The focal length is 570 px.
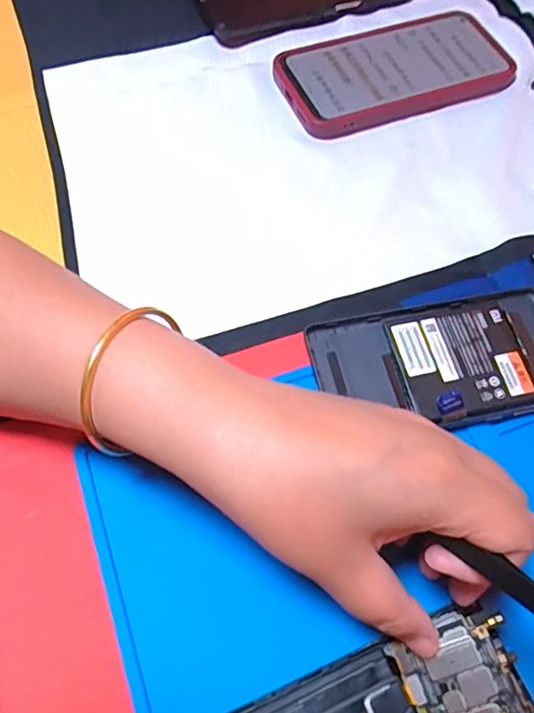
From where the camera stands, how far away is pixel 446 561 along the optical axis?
21.6cm

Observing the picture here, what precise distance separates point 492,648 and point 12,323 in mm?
229

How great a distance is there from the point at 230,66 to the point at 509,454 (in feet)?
1.056

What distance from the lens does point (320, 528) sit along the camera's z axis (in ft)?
0.659

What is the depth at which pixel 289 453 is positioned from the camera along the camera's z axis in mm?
199

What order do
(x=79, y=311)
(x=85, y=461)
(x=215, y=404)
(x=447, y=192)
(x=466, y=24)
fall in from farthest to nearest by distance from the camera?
(x=466, y=24) → (x=447, y=192) → (x=85, y=461) → (x=79, y=311) → (x=215, y=404)

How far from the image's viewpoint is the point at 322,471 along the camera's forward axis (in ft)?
0.649

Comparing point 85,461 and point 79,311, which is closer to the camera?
point 79,311

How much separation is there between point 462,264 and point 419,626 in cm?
20.3

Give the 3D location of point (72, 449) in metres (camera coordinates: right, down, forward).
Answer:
(-0.094, 0.045, 0.277)

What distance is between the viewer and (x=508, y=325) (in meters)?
0.308

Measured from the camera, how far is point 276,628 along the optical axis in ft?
0.799

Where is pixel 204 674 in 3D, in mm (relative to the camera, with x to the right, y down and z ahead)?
(-26, 131, 236)

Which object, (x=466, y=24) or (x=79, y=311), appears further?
(x=466, y=24)

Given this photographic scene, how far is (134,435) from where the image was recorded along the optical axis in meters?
0.211

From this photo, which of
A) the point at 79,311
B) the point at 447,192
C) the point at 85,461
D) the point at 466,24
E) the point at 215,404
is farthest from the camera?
the point at 466,24

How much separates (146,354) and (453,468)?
120 millimetres

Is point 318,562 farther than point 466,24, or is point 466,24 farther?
point 466,24

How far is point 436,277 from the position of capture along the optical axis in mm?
332

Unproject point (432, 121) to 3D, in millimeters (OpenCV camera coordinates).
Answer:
(113, -160, 388)

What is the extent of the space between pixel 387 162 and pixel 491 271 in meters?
0.102

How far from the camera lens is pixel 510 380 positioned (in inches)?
11.51

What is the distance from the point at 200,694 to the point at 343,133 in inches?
13.00
